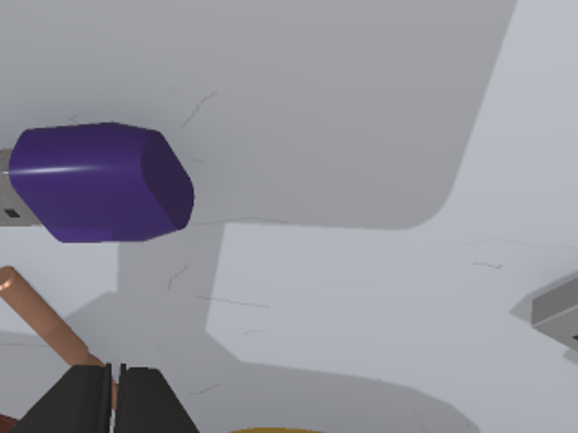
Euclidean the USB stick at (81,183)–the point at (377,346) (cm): 6.0
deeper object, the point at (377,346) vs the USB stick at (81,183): point at (377,346)
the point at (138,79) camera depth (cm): 11.8
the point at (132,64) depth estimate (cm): 11.6
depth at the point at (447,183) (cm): 12.2
